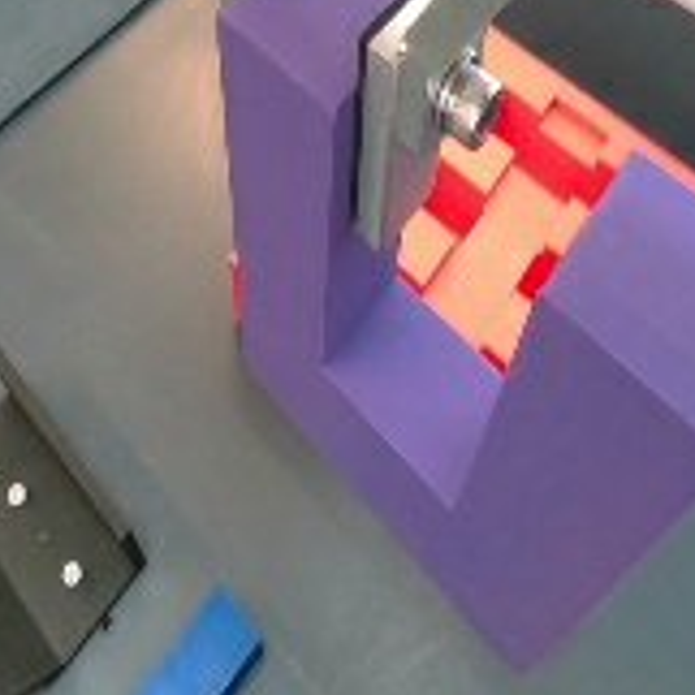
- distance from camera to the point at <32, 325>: 42.3 cm
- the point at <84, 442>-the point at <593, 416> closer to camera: The point at <593, 416>
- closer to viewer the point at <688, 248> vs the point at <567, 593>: The point at <688, 248>
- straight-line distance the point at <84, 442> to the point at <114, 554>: 5.9 cm
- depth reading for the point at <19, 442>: 38.8 cm
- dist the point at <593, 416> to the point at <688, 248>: 2.4 cm
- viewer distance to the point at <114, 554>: 37.0 cm
